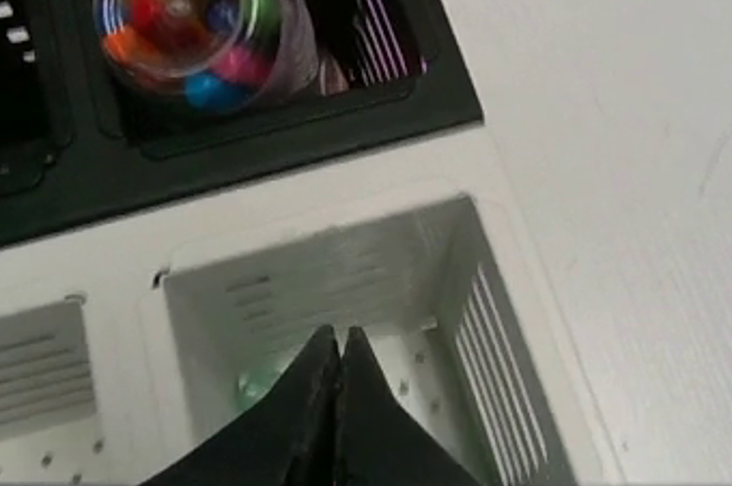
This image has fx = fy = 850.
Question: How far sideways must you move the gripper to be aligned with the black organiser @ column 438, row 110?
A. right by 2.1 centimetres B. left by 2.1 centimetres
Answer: A

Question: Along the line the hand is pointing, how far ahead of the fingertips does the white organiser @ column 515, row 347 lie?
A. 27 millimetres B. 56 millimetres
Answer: A

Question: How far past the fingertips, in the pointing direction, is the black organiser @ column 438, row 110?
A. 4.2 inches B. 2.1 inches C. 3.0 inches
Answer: C

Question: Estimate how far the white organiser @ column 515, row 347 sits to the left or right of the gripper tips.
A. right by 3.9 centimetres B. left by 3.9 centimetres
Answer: A

